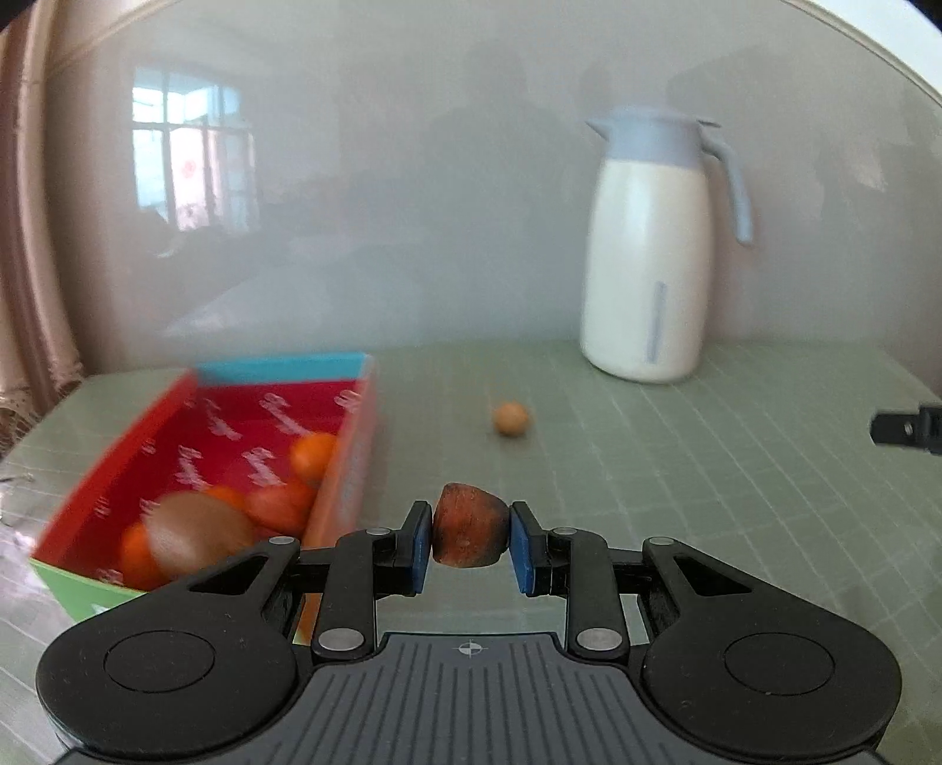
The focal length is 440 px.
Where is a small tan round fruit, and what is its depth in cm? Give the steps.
Position in the image: (511, 418)
Edges: (493, 419), (529, 419)
Size in the image = 529 - 493 = 36 px
Real size ≈ 2.7 cm
Distance from the camera = focal length * real size / size in the image = 440 * 2.7 / 36 = 33.0 cm
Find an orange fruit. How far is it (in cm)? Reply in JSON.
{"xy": [282, 508], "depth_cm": 18.5}
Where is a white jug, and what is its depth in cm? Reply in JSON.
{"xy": [649, 266], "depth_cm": 35.3}
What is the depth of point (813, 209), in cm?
42.6
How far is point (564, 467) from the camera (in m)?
0.30
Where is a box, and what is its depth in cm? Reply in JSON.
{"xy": [227, 421], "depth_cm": 35.1}
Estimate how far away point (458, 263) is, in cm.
47.9
